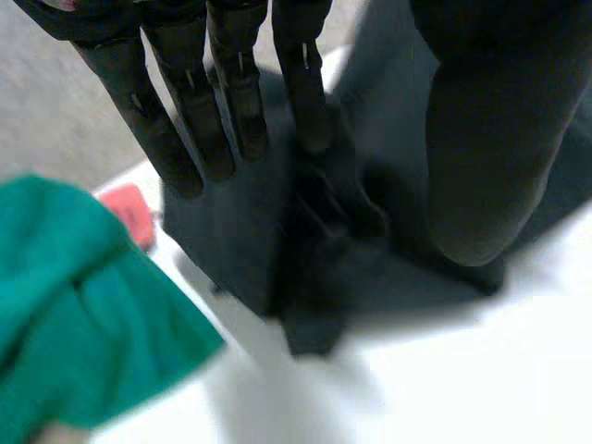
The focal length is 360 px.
Prompt: what is distance of the surface at (x=241, y=315) to the camera
A. 139 mm
B. 293 mm
Response: B

Prompt: What depth would a depth sensor at the camera report for the surface at (x=77, y=125)?
A. 924 mm
B. 610 mm
Response: B

Prompt: Depth of the surface at (x=28, y=32) from the viewer?
A. 256 mm
B. 535 mm
Response: B

Prompt: What's the distance to the surface at (x=58, y=354) from the camera position?
A. 543 mm
B. 259 mm
Response: B

Prompt: Depth to the surface at (x=53, y=400), please.
A. 251 mm
B. 143 mm
Response: A

Prompt: what depth is the surface at (x=186, y=357) at
A. 2626 mm
B. 1235 mm
C. 581 mm
D. 273 mm
Response: D

